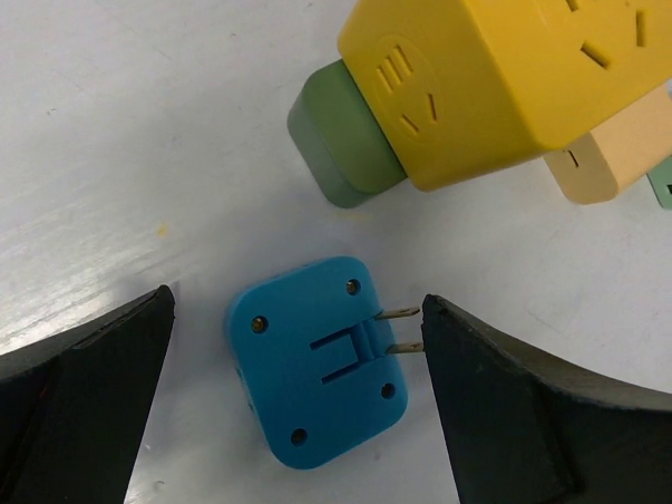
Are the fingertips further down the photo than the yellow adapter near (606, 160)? Yes.
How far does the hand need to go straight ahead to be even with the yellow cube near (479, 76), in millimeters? About 6 millimeters.
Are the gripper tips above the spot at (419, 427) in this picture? Yes.
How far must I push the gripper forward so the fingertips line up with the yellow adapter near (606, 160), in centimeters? About 5.2 centimeters.
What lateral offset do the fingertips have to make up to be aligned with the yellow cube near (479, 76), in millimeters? Right 41 millimeters.
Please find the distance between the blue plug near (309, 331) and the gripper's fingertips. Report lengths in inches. About 0.4 inches.
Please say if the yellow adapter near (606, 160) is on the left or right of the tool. Right.
